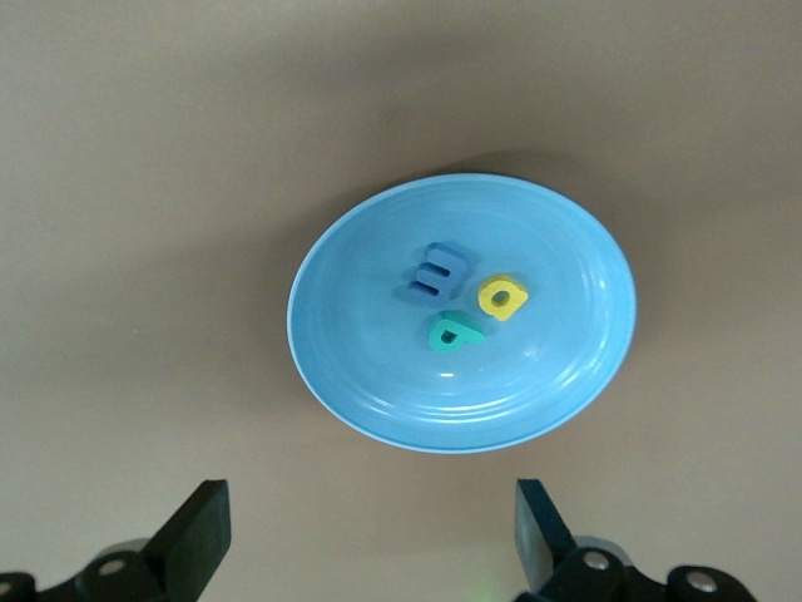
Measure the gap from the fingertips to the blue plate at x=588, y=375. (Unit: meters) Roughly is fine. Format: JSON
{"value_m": 0.19}
